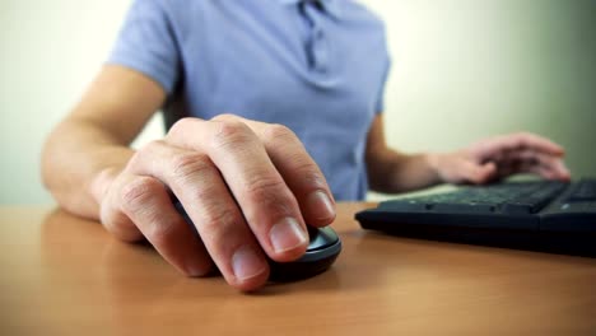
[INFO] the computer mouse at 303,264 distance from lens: 0.297 m
